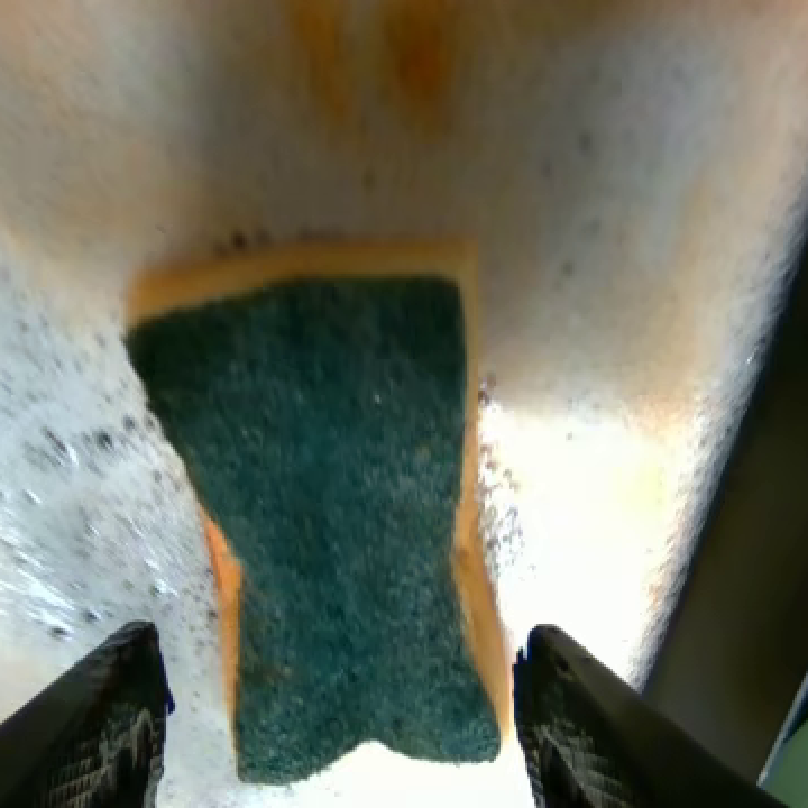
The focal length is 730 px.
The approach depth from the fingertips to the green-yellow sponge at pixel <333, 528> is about 2.2 cm.
